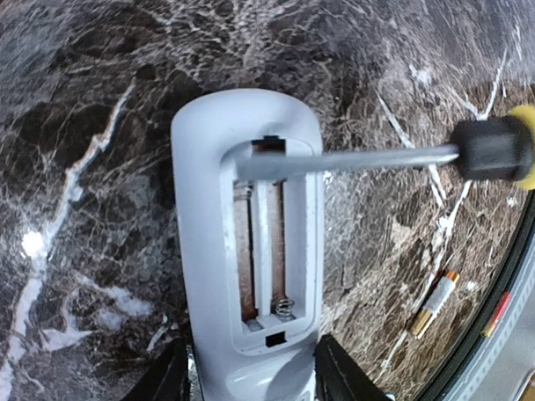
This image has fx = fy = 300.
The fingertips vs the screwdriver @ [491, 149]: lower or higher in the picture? lower
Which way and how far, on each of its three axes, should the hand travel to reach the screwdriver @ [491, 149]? right: 1.9 in, up: 3.0 in, back: 0.6 in
